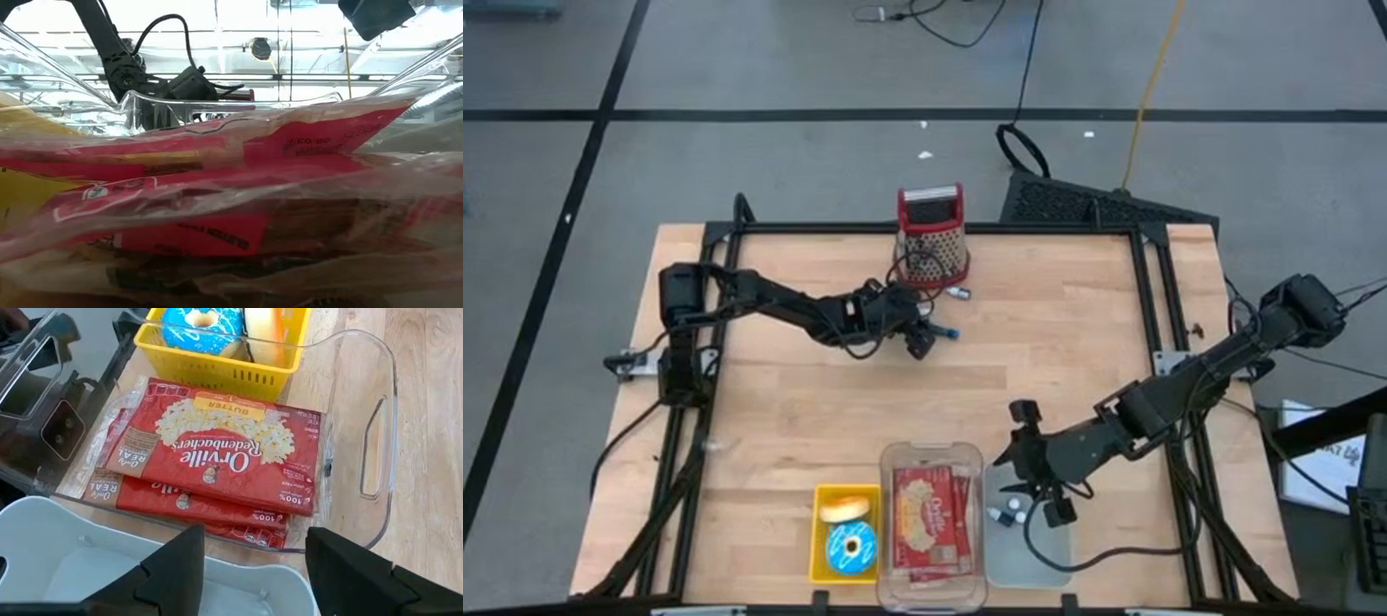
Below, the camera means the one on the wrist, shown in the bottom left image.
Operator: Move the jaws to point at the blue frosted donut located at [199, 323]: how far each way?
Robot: left 3.3 centimeters, up 8.8 centimeters
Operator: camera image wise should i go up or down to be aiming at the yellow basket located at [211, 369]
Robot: up
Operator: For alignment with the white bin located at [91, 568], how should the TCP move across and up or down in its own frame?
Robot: left 11.5 centimeters, down 9.9 centimeters
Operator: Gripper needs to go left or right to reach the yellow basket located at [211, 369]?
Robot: left
